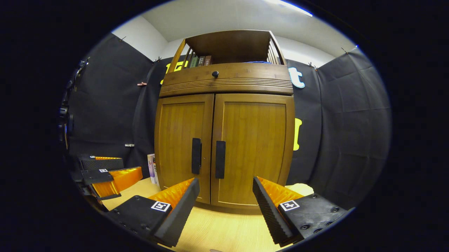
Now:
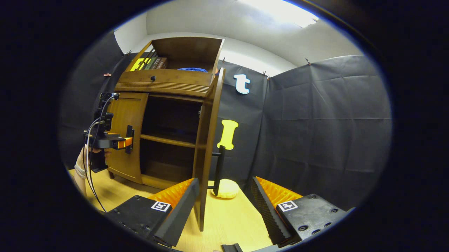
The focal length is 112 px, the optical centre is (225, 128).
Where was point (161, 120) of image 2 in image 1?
hidden
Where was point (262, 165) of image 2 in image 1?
[326, 164]
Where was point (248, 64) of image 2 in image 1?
[291, 57]
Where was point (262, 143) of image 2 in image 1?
[325, 140]
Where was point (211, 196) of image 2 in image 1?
hidden
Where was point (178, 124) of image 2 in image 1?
hidden
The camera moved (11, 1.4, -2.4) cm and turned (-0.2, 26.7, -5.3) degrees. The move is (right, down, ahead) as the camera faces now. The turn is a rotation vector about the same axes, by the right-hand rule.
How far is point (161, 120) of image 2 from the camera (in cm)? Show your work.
Same point in image 1: hidden, so can't triangulate
Estimated depth ~ 73.9 cm
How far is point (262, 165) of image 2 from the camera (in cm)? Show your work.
Same point in image 1: (326, 164)
Lens distortion: too large to triangulate
Estimated depth ~ 99.4 cm
